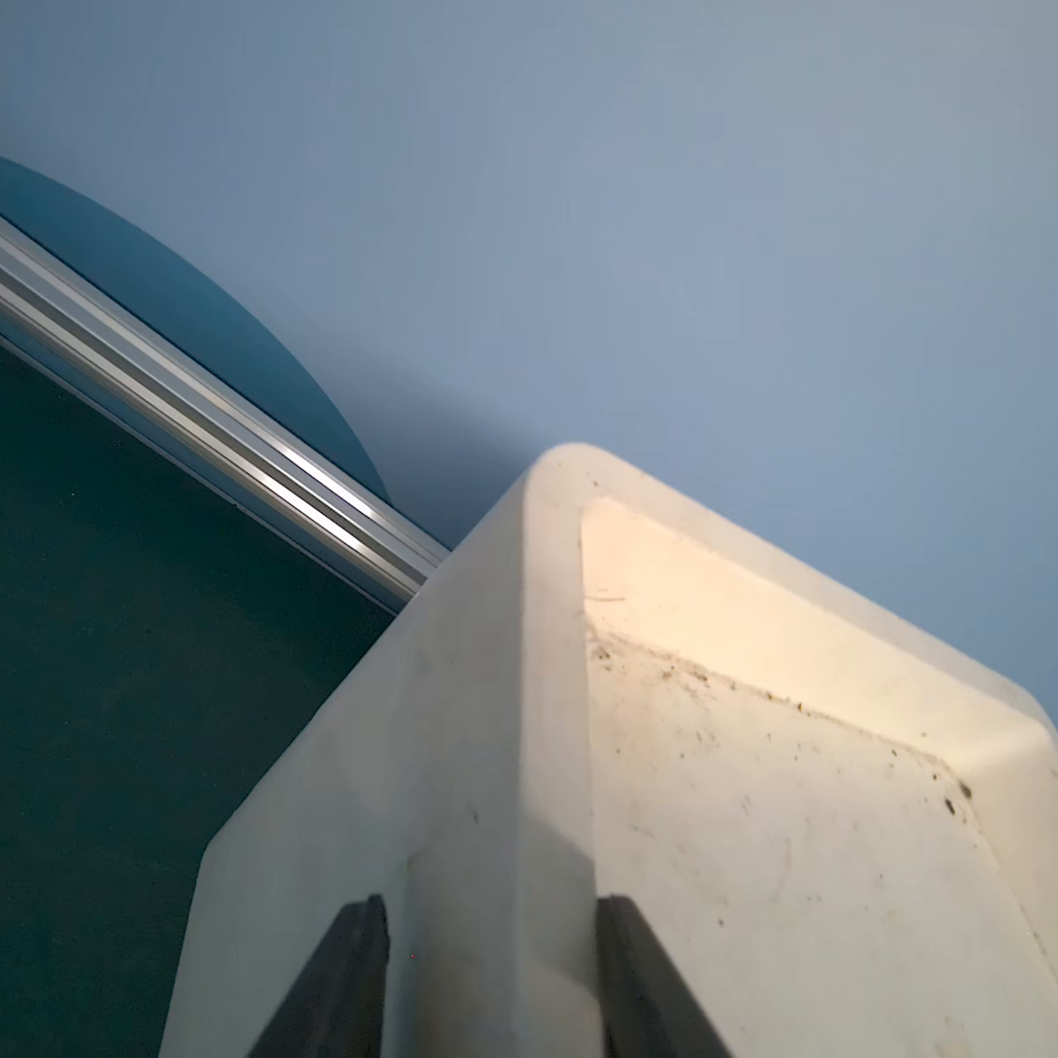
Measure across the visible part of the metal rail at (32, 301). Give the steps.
Real span ≈ 3.8 cm
Endpoints: (16, 324), (61, 263)
Span in pixels = √((61 − 16)² + (324 − 263)²) = 76 px
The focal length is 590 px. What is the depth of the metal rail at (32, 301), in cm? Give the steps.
Distance from the camera = focal length × real span ÷ span in pixels = 590 × 3.8 ÷ 76 = 29.5 cm
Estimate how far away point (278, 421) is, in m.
0.343
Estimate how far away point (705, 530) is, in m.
0.149
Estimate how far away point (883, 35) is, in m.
0.209
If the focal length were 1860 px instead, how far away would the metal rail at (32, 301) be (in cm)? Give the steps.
Distance from the camera = focal length × real span ÷ span in pixels = 1860 × 3.8 ÷ 76 = 93.0 cm
